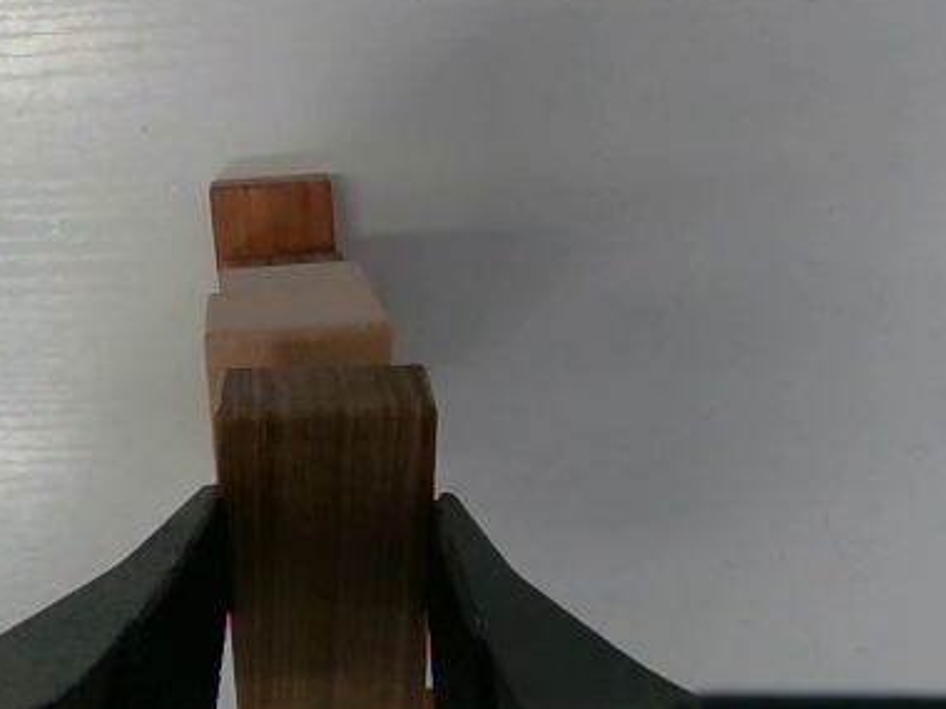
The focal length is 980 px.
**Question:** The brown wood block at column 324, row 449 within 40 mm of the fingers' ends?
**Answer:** Yes.

